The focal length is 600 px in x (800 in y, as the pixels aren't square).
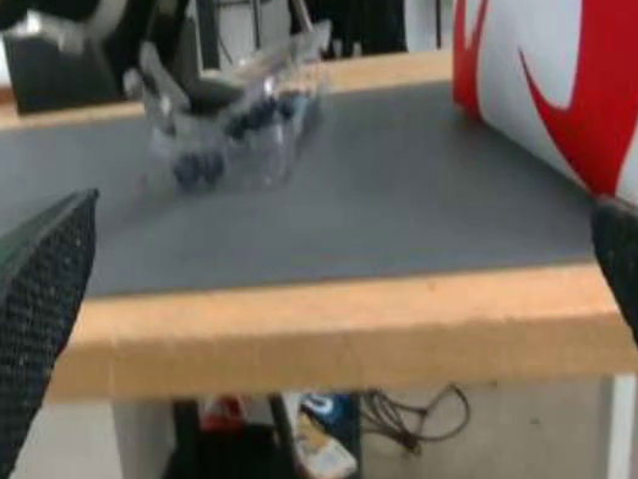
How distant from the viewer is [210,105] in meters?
0.387

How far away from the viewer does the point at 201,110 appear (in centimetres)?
38.7

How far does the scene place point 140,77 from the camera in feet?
1.203

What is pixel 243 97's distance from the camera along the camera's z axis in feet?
1.302

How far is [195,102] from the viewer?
38.4 cm
